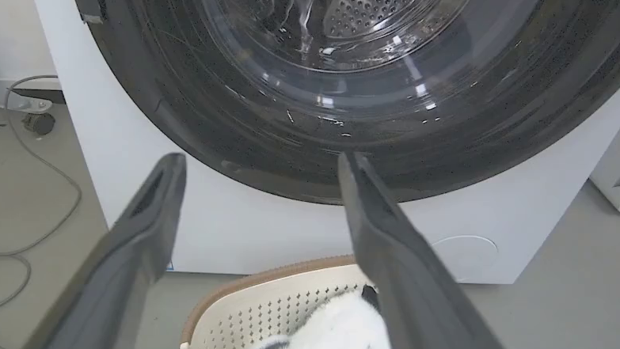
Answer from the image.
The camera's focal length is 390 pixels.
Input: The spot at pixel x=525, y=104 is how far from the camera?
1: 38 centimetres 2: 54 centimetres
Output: 1
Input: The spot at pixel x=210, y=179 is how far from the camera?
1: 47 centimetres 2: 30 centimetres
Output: 1
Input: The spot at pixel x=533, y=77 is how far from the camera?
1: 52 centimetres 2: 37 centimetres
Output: 2
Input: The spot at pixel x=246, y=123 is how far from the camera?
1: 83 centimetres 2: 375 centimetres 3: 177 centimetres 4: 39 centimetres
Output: 4
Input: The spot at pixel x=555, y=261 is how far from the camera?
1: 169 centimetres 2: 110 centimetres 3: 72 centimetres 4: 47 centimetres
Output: 3
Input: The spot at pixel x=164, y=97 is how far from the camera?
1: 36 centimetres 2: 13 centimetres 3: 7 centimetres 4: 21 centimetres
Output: 1
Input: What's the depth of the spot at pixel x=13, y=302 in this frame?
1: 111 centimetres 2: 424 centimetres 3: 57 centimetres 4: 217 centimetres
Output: 3
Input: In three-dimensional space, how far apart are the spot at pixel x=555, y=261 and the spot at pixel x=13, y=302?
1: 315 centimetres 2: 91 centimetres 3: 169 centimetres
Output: 2
